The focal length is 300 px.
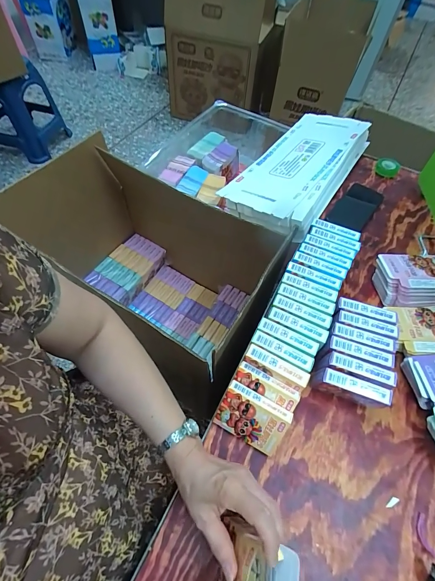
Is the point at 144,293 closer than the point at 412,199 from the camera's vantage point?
No

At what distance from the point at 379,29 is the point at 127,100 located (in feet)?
5.126

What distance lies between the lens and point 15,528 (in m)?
0.199

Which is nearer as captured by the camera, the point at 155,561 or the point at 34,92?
the point at 155,561

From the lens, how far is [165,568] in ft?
1.143

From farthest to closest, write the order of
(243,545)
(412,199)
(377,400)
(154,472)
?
(412,199) → (154,472) → (377,400) → (243,545)

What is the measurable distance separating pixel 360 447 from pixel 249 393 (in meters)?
0.185

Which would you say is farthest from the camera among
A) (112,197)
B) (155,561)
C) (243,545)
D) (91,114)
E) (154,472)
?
(91,114)

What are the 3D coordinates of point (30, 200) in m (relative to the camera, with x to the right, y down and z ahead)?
(-0.471, -0.228, 0.747)

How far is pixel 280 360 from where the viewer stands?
1.384 ft

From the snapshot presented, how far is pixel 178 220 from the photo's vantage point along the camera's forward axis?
28.71 inches

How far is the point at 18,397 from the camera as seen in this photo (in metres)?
0.214

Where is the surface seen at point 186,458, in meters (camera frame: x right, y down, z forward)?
(-0.036, 0.192, 0.339)

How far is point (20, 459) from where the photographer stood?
7.97 inches

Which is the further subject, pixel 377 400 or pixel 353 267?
pixel 353 267

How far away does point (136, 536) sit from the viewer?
0.378 m

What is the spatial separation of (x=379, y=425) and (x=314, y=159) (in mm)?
585

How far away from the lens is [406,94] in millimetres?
2065

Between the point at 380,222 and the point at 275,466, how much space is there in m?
0.545

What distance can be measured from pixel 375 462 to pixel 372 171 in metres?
0.662

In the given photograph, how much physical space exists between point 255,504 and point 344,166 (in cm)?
71.3

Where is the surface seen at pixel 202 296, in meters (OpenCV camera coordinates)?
(-0.054, 0.023, 1.047)

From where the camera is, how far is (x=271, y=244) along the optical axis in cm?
65.4
